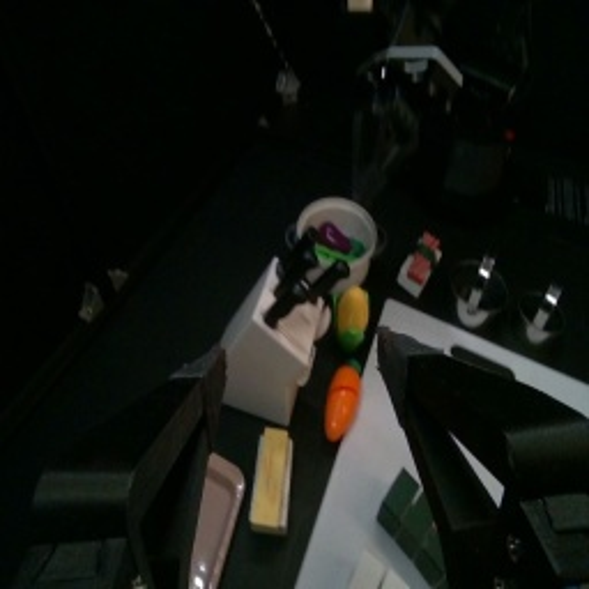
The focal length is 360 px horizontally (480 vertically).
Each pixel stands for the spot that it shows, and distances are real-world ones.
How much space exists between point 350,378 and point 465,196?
1.314 feet

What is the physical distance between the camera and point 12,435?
1.481ft

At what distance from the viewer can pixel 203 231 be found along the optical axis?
660 millimetres

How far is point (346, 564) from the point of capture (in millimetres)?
377

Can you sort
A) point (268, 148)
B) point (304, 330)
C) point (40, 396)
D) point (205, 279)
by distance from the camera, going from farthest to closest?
point (268, 148) > point (205, 279) > point (40, 396) > point (304, 330)

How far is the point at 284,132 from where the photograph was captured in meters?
0.819

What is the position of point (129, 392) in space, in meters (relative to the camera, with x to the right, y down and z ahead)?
(-0.226, 0.098, 0.490)

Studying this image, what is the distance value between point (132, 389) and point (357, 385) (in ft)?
1.000

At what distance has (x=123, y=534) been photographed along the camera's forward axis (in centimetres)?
7.0

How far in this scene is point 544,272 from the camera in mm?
603

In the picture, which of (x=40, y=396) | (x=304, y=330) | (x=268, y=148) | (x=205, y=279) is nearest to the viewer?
(x=304, y=330)

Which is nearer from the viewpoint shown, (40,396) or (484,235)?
(40,396)

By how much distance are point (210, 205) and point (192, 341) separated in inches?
9.68

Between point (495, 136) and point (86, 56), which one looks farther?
point (495, 136)

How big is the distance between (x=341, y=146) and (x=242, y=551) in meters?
0.626

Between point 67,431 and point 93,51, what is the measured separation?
14.28 inches

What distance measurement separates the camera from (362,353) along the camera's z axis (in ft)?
1.707

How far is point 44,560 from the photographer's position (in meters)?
0.070

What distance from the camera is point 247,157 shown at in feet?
2.564

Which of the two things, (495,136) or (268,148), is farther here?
(268,148)

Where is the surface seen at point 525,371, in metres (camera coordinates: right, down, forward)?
(0.323, 0.078, 0.501)

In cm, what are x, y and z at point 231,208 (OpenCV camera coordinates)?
(-12.3, -12.8, 69.3)

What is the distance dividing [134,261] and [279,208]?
268 mm
